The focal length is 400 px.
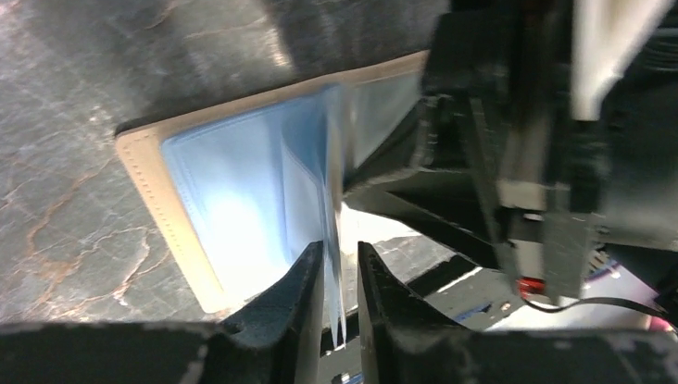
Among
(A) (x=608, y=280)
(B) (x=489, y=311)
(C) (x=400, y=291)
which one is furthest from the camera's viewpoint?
(A) (x=608, y=280)

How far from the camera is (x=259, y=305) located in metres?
0.09

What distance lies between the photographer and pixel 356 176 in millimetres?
173

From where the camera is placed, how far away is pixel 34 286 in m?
0.16

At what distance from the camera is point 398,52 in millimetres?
166

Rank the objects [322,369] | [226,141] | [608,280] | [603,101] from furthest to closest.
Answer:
1. [608,280]
2. [322,369]
3. [226,141]
4. [603,101]

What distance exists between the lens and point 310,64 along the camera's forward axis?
0.15 m

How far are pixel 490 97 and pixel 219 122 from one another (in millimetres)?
104

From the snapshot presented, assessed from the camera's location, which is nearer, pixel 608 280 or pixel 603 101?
pixel 603 101

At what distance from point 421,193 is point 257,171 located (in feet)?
0.22

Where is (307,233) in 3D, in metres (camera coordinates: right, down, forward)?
(-0.015, 0.021, 0.198)

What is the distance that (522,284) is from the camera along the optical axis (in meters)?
0.13

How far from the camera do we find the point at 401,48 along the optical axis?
16.6cm

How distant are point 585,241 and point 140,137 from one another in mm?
139

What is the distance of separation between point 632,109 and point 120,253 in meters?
0.18

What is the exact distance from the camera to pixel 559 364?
31 mm

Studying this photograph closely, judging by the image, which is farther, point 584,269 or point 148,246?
point 148,246

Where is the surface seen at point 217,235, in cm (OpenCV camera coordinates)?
(-5.4, 1.9, 18.0)

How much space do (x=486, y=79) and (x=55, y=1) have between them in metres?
0.12

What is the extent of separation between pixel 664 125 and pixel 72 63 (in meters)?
0.15

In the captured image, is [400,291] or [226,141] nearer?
[400,291]

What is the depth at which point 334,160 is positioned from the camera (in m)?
0.18

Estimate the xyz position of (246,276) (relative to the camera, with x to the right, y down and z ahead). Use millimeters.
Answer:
(-47, 43, 203)
